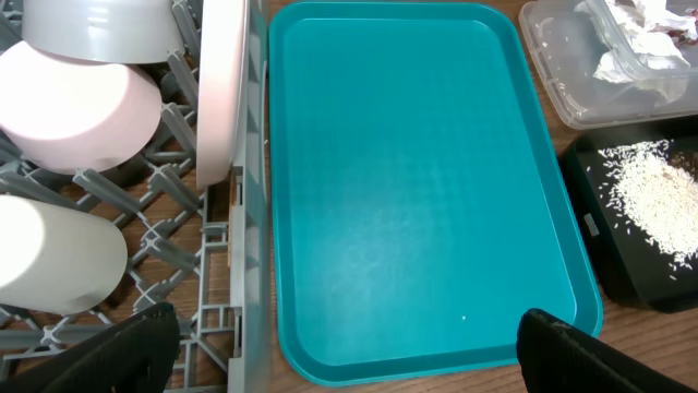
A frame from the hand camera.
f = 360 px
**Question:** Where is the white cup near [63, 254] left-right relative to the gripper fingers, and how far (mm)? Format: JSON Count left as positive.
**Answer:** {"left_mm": 179}

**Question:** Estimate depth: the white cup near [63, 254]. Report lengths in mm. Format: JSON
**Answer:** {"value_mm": 220}

